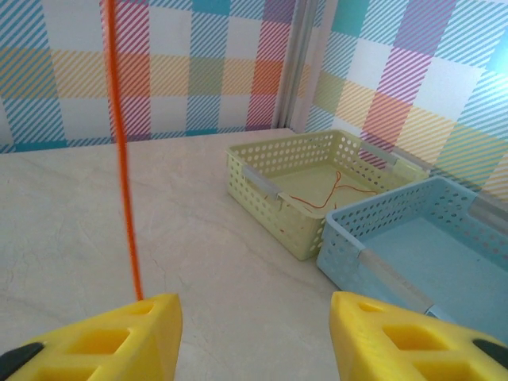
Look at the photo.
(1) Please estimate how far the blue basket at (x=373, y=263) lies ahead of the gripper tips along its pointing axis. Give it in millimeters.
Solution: About 184 mm
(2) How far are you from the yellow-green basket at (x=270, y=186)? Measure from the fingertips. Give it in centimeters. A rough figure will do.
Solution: About 32 cm
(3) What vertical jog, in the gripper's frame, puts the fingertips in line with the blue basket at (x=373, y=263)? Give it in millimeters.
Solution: Down by 132 mm
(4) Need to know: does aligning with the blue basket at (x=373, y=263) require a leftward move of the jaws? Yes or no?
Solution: No
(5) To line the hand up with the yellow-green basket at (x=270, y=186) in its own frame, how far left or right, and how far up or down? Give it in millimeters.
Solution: Right by 23 mm, down by 104 mm
